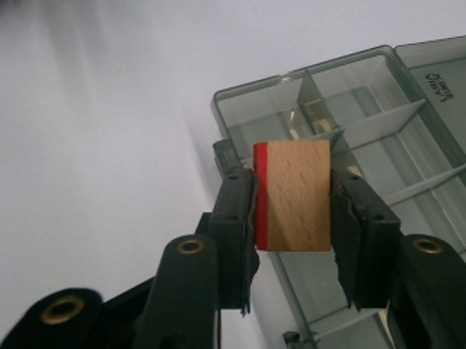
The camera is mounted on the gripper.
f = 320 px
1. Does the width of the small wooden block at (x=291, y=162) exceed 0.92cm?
yep
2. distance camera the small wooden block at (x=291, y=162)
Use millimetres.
86mm.
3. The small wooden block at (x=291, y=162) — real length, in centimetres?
I'd guess 3.0cm.
